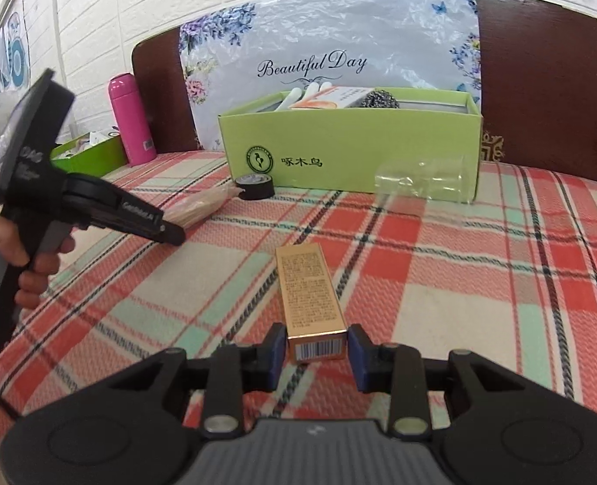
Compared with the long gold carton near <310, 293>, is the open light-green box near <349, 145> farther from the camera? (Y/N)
Y
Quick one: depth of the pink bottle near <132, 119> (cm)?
~55.7 cm
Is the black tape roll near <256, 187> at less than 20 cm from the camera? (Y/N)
N
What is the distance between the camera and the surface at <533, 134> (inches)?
~13.1 in
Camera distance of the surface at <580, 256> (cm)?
~19.7 cm
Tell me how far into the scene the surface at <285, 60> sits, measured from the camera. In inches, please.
~17.0 in
